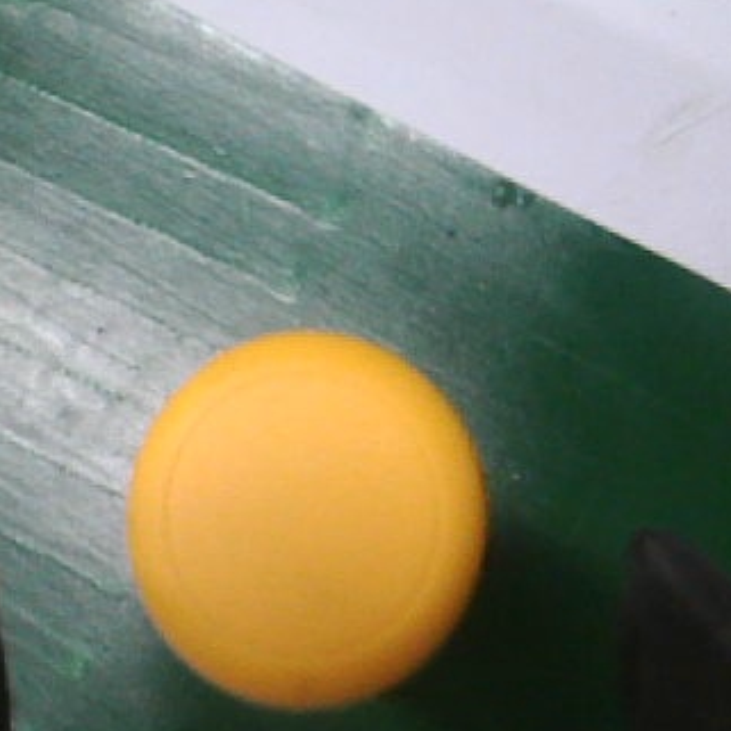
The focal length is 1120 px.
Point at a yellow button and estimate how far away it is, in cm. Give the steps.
Pixel: (310, 488)
Endpoints: (308, 333), (308, 707)
Size in pixels = 707 - 333 = 374 px
True size ≈ 4.0 cm
Distance from the camera = focal length · true size / size in pixels = 1120 · 4.0 / 374 = 12.0 cm
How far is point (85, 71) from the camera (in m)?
0.21
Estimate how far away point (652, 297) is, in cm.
19.4
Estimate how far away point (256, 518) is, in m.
0.12
